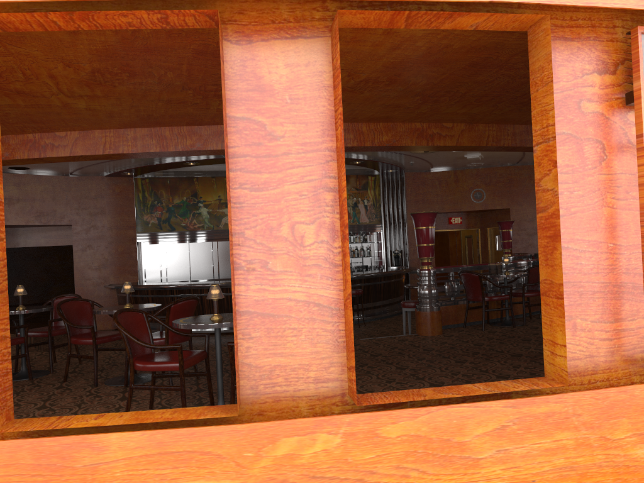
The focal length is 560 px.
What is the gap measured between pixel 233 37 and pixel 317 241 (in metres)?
0.85

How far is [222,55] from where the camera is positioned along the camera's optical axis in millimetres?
2061

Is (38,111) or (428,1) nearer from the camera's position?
(428,1)

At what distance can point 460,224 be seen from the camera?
1574 centimetres

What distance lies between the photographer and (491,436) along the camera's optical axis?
2.04 meters

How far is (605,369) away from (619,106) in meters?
1.13

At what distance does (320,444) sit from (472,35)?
2150 mm

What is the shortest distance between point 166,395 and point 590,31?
13.5ft

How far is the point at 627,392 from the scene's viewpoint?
7.06ft

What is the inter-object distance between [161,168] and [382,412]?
36.5 ft

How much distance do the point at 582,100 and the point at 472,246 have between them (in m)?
14.3

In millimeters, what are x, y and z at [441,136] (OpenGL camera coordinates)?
(1052, 993, -4896)

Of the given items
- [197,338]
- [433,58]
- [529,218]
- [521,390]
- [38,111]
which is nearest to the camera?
[521,390]

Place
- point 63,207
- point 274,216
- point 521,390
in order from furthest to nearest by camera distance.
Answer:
point 63,207 → point 521,390 → point 274,216

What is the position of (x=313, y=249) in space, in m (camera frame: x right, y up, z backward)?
(-0.03, 0.00, -2.16)

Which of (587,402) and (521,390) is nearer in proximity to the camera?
(587,402)

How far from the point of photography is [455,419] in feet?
6.61

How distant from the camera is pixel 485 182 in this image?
14.7 metres

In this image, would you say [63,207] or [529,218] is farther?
[529,218]

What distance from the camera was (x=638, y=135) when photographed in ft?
7.60

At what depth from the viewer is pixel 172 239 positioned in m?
13.5

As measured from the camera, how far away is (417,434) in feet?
6.55

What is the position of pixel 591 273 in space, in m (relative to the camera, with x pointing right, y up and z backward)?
(1.14, -0.10, -2.37)
